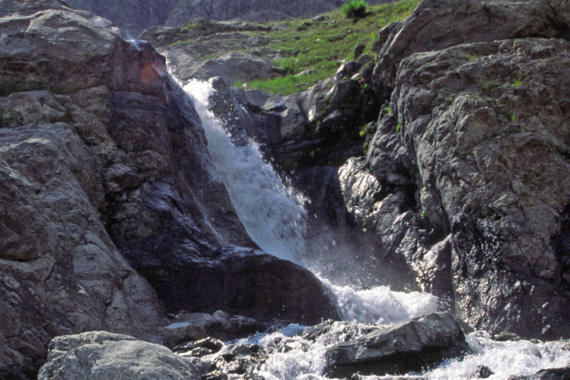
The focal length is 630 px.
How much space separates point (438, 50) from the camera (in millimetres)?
20658

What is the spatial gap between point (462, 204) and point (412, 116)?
3763mm

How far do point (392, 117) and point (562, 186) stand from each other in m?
6.94

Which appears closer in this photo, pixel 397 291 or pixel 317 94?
pixel 397 291

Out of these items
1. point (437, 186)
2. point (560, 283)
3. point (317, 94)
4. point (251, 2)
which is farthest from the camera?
point (251, 2)

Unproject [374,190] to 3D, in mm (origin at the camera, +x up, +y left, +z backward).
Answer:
(-34, -3025, -21857)

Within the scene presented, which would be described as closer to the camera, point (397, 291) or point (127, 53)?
point (397, 291)

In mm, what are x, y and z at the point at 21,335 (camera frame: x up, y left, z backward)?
(-2740, 4958, -11450)

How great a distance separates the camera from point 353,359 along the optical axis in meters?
11.1

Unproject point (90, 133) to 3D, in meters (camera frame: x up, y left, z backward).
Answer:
(1.70, 5.92, -18.98)

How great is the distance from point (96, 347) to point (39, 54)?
14361 mm

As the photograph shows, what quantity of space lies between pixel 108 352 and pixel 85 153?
10.6 metres

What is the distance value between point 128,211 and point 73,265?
372 cm

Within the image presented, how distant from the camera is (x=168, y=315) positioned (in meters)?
15.4

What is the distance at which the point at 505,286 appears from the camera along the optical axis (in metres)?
15.5

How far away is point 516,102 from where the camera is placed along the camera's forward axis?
700 inches

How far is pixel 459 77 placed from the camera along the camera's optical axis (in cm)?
1916

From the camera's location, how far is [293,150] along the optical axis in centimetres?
2622

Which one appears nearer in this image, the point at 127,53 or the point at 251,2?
the point at 127,53

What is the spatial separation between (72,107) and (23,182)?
17.9 ft

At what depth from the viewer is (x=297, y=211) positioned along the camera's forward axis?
23774 mm

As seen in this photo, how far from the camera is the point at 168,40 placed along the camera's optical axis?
4773 centimetres

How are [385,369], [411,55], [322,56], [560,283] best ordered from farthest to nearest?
1. [322,56]
2. [411,55]
3. [560,283]
4. [385,369]
